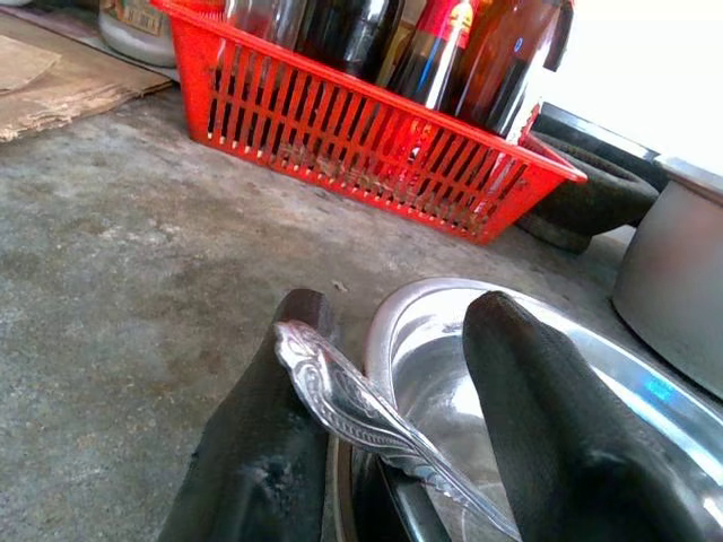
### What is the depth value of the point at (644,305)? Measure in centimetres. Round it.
33

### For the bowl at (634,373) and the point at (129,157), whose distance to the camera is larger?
point at (129,157)

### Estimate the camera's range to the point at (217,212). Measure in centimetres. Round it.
25

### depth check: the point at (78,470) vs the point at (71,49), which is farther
point at (71,49)

